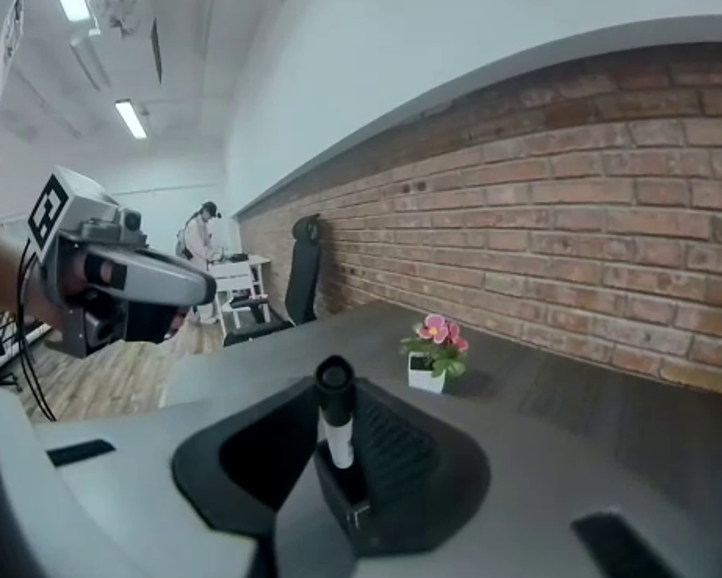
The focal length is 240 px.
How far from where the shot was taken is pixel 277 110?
123.8cm

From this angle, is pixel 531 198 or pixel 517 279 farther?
pixel 517 279

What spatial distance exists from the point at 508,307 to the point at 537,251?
16.7 cm

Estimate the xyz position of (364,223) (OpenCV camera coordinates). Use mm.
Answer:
(17, -291, 1021)

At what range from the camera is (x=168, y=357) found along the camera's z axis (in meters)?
2.03

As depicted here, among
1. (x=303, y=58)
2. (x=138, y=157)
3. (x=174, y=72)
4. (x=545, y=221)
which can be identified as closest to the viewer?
(x=545, y=221)

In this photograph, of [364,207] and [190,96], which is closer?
[364,207]

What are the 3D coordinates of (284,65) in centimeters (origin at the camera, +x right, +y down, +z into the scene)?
(-44.5, -138.7, 104.5)

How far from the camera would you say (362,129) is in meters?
0.71

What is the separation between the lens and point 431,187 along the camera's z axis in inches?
27.54

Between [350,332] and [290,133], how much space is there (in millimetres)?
1160

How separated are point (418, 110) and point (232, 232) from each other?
14.179 ft

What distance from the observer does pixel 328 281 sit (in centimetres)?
142.1

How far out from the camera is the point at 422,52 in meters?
0.44

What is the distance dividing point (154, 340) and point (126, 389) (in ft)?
7.89

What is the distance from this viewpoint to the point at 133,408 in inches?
49.63

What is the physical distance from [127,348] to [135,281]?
135.76 inches

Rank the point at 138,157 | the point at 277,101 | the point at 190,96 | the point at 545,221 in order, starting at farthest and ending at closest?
1. the point at 138,157
2. the point at 190,96
3. the point at 277,101
4. the point at 545,221

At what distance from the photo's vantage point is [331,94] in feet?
2.54

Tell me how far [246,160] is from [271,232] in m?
0.89

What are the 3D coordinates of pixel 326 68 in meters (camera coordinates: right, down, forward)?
(-0.123, -0.932, 0.750)

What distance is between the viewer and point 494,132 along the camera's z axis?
497mm
